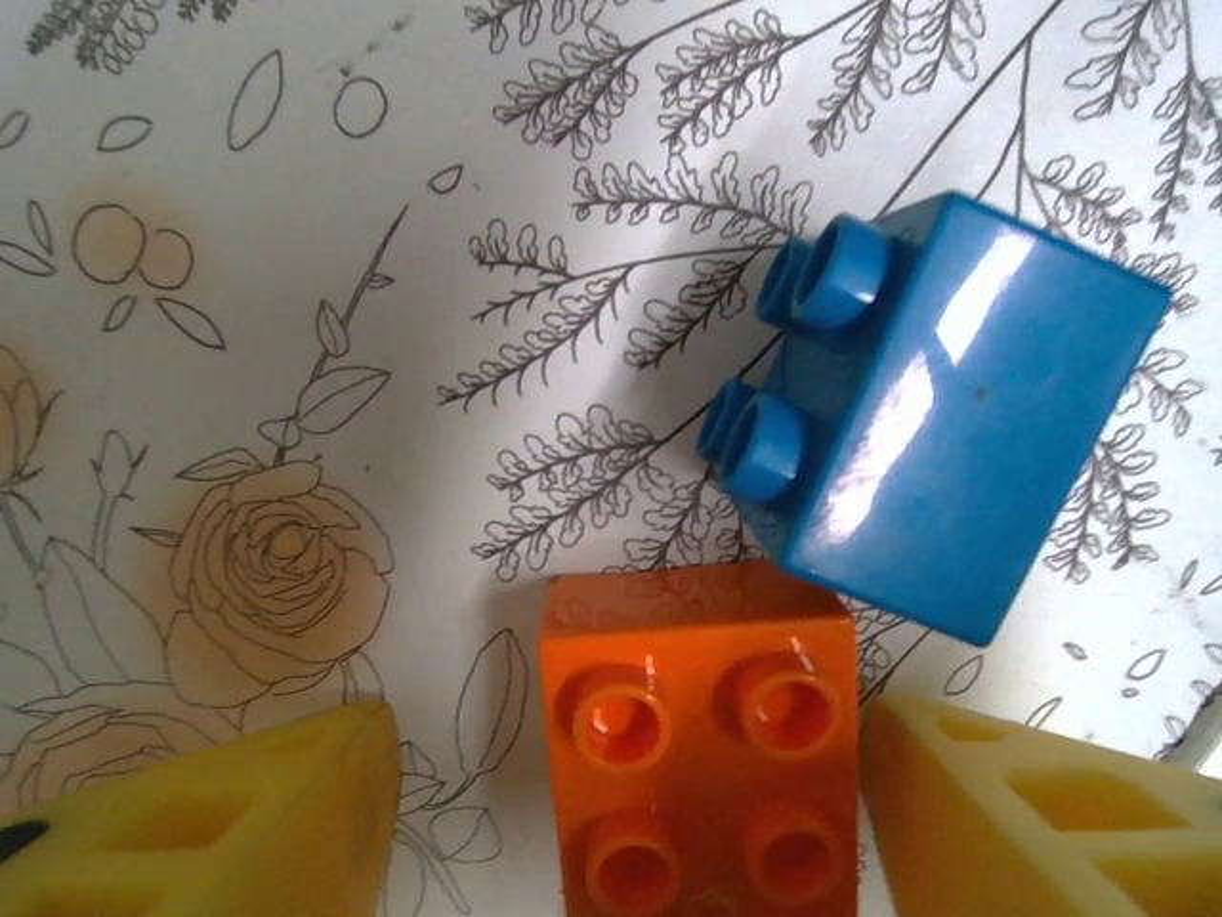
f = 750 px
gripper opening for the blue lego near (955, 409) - 2.8 cm
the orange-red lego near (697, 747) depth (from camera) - 7.5 cm
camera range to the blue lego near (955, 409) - 5.7 cm
